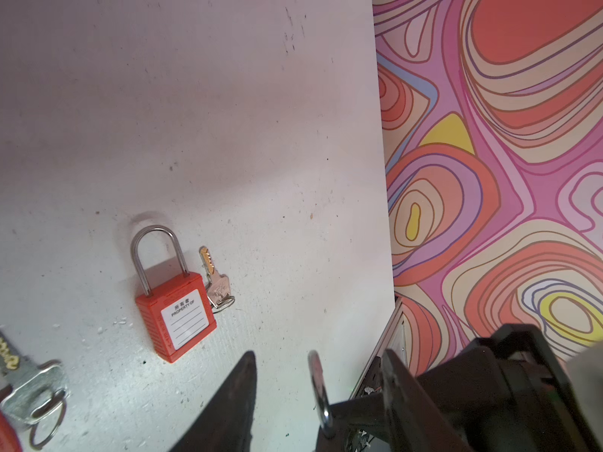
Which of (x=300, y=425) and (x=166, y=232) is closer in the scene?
(x=166, y=232)

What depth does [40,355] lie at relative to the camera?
0.147 m

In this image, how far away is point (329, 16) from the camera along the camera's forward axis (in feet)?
1.225

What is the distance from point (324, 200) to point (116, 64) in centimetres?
26.0

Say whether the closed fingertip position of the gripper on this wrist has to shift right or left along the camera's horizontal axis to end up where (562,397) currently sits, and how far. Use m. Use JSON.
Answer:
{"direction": "right", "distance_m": 0.095}

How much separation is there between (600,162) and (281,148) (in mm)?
562

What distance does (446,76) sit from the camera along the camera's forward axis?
0.511m

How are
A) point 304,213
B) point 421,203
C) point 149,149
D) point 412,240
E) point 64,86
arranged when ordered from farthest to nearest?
1. point 412,240
2. point 421,203
3. point 304,213
4. point 149,149
5. point 64,86

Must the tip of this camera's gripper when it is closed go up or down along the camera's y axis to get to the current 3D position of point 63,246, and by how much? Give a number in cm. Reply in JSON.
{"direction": "up", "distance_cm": 3.9}

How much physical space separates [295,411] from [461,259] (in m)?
0.496

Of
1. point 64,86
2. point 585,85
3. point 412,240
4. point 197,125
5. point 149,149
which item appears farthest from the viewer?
point 412,240

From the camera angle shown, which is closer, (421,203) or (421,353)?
(421,203)

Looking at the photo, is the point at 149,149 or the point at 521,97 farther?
the point at 521,97

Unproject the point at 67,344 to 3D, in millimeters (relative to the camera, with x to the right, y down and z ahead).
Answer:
(-132, 63, 155)

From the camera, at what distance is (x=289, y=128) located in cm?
30.5

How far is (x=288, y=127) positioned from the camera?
0.991 feet

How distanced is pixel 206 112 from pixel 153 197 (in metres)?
0.081

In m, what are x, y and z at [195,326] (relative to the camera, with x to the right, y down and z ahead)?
(-0.077, 0.069, 0.194)

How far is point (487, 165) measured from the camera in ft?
1.660

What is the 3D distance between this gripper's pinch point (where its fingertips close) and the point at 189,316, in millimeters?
129

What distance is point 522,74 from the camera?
43.9 centimetres

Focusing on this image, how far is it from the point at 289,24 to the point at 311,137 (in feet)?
0.404

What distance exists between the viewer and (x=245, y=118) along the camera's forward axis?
0.252 meters

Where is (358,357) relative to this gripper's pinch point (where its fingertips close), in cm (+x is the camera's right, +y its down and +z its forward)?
(10.5, 18.4, 38.4)

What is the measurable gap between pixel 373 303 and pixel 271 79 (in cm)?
43.7

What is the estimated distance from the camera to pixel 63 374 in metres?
0.153

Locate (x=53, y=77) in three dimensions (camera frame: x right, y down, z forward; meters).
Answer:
(-0.135, -0.076, 0.147)
